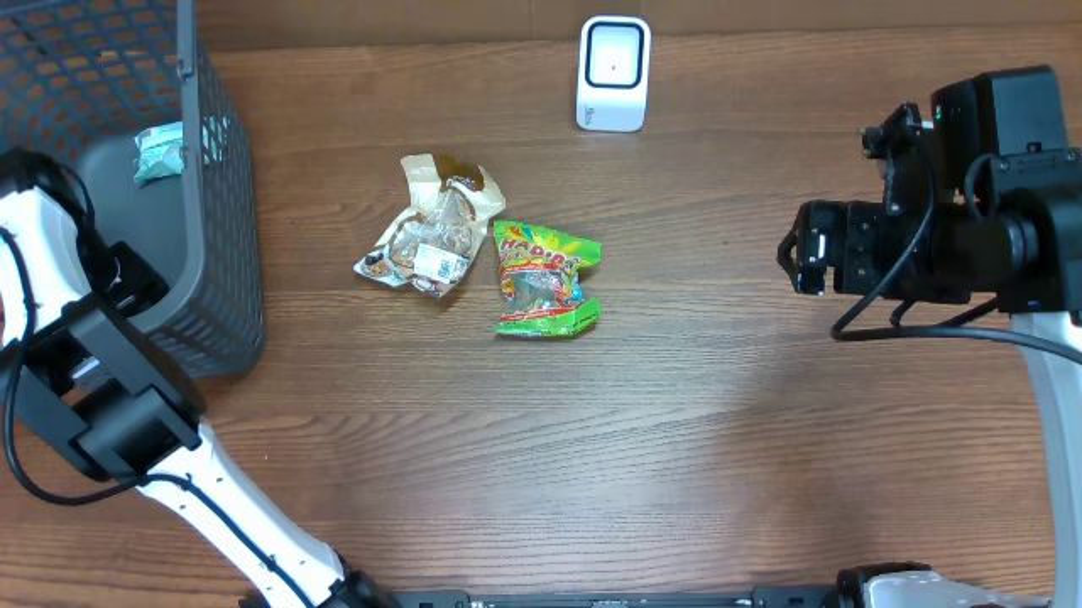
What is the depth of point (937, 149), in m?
0.474
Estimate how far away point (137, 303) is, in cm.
84.3
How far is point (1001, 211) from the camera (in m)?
0.394
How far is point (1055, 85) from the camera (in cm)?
42.4
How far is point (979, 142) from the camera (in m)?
0.446
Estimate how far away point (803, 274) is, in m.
0.561
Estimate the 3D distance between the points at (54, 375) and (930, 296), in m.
0.642
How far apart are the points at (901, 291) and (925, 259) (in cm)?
4.8
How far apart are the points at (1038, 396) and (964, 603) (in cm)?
19.5
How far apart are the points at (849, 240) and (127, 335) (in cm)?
51.6
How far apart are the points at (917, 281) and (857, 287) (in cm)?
4.0
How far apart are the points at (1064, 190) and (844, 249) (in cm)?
16.7
